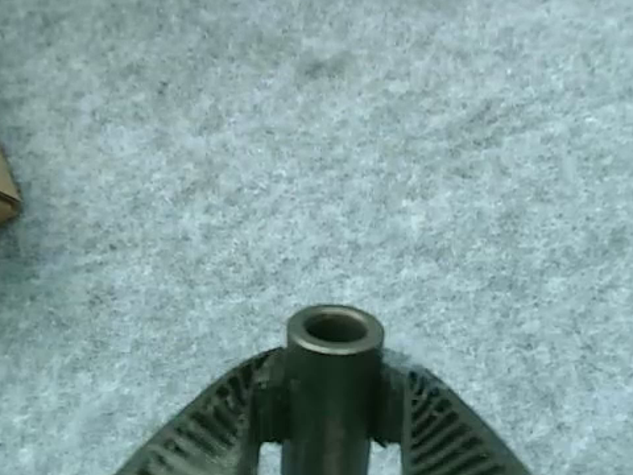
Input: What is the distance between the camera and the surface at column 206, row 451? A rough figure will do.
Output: 9 cm
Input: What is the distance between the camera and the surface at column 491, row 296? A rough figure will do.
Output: 16 cm
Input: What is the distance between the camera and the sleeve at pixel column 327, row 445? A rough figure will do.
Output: 11 cm
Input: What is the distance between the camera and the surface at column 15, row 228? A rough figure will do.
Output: 20 cm
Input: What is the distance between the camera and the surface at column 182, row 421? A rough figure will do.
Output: 10 cm
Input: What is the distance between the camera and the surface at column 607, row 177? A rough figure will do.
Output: 16 cm
